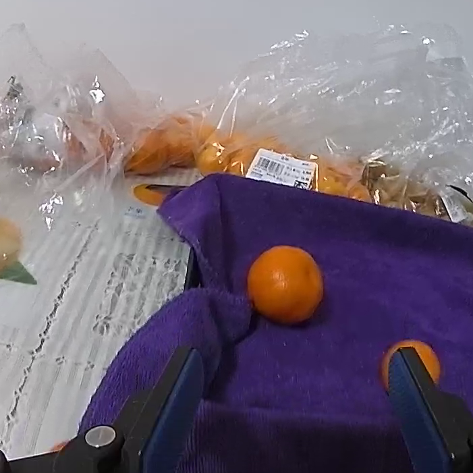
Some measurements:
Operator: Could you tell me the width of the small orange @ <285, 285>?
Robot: Around 4.1 centimetres.
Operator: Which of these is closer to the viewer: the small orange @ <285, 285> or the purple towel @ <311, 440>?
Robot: The purple towel.
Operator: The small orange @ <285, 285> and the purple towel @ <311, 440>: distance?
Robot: Around 8.9 centimetres.
